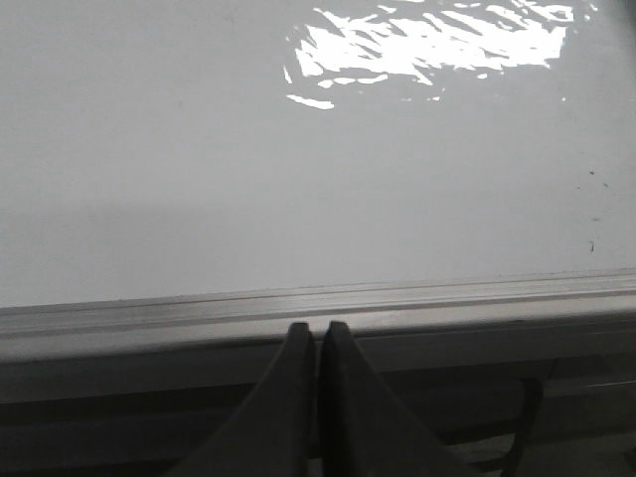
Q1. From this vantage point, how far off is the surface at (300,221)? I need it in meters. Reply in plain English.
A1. The distance between the lens and the surface at (300,221) is 0.187 m.

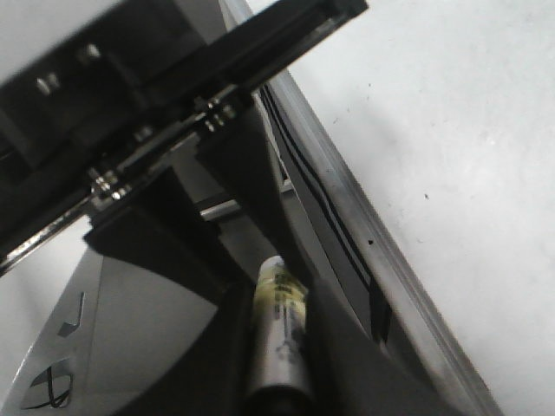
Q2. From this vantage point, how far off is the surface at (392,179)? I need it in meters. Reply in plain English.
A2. The distance between the lens and the surface at (392,179) is 0.230 m.

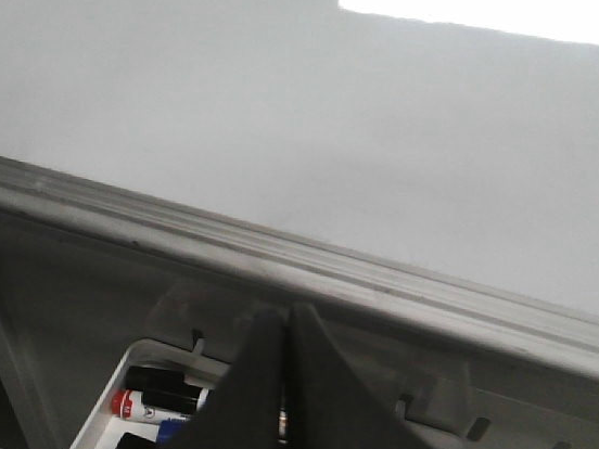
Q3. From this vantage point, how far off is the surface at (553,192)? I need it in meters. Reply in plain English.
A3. The distance between the lens and the surface at (553,192) is 0.189 m.

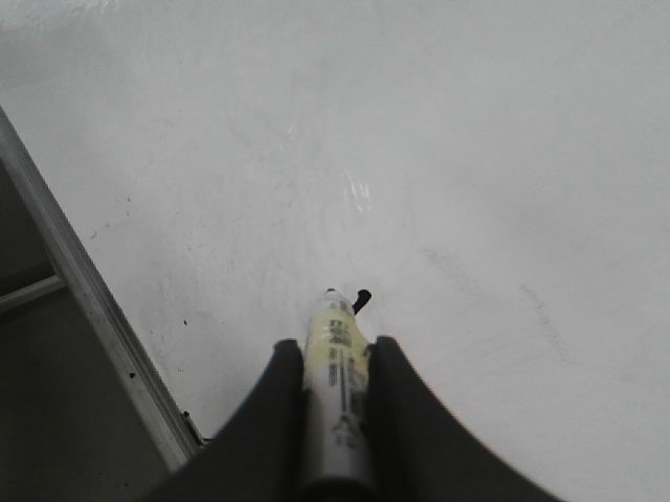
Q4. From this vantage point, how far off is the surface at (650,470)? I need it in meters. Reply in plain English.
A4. The distance between the lens and the surface at (650,470) is 0.157 m.

